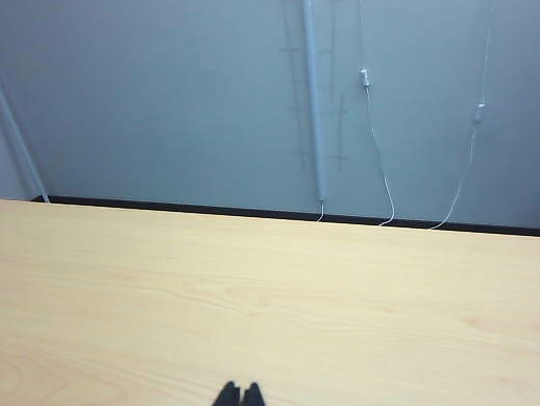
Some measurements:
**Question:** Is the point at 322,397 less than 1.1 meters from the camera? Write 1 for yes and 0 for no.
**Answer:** 1

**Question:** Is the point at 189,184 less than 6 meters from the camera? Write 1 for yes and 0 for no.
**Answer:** 1

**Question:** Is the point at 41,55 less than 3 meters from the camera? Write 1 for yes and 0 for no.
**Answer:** 1

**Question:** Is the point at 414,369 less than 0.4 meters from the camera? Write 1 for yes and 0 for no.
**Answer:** 0

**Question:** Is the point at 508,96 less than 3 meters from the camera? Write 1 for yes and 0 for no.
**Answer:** 1

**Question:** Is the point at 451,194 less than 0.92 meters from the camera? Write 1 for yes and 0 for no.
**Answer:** 0

